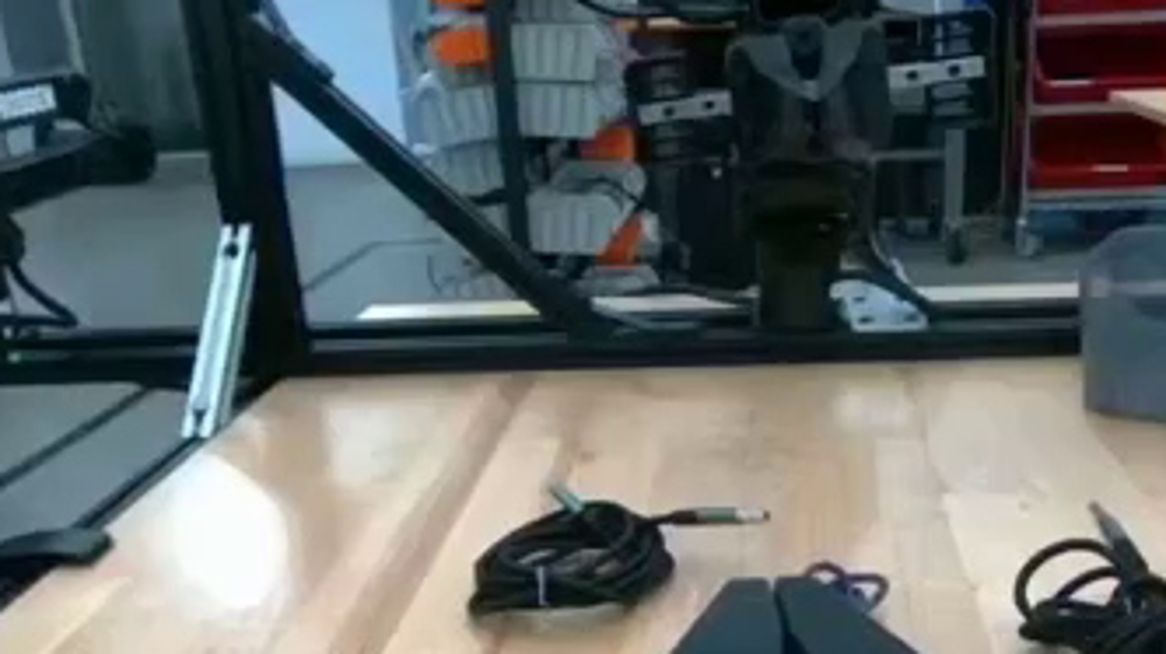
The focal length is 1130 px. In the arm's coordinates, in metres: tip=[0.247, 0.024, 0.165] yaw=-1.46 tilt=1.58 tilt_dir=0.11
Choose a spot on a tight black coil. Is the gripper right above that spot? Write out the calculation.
Tight black coil: pixel (575, 554)
Spot straight below the gripper: below the picture
Offset right in the picture ≈ -0.052 m
Offset up in the picture ≈ 0.319 m
Picture right, in the arm's axes = (cos(yaw), sin(yaw)) = (cos(-1.46), sin(-1.46)) = (0.111, -0.994)
Picture up, in the arm's axes = (-sin(yaw), cos(yaw)) = (0.994, 0.111)
Move = offset right × picture right + offset up × picture up = -0.052 × (0.111, -0.994) + 0.319 × (0.994, 0.111) = (0.311, 0.087) m
Target = tip + move = (0.247, 0.024) + (0.311, 0.087) = (0.558, 0.111) m
Distance to move = √(0.311² + 0.087²) = 0.323 m
Lined up (within 0.02 m)? 0.323 ≥ 0.02, so no
